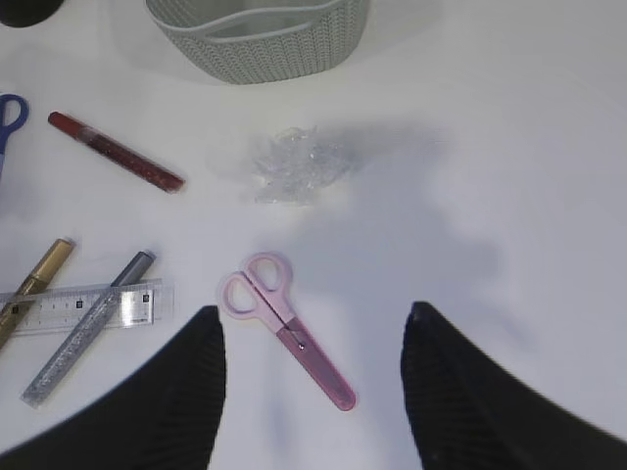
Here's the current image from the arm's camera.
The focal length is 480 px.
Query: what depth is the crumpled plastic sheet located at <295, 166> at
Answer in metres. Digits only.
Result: 0.369
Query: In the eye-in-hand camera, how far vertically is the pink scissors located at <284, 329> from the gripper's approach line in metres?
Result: 0.137 down
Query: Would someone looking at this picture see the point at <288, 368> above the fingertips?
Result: no
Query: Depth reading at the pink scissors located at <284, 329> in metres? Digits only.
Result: 0.335
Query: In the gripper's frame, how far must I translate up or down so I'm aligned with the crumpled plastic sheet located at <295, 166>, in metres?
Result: 0.045 down
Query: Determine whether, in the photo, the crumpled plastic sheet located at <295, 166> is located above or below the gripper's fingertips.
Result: above
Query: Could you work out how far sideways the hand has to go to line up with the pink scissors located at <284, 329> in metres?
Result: 0.015 left
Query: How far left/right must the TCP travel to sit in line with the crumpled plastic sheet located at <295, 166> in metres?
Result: 0.007 left
